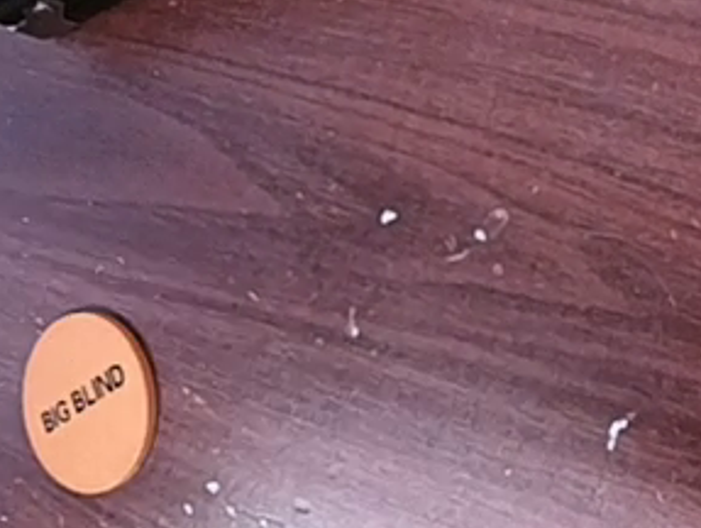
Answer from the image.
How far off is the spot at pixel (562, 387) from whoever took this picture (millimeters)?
about 161 mm
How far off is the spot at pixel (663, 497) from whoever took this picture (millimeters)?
about 150 mm
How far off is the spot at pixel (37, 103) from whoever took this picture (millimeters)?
about 237 mm
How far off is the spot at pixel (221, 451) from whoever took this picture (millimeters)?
about 196 mm
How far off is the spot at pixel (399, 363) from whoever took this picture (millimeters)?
about 177 mm
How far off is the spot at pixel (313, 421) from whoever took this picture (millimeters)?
about 185 mm
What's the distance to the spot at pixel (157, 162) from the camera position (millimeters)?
about 213 mm
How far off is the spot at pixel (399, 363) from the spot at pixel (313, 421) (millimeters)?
about 25 mm
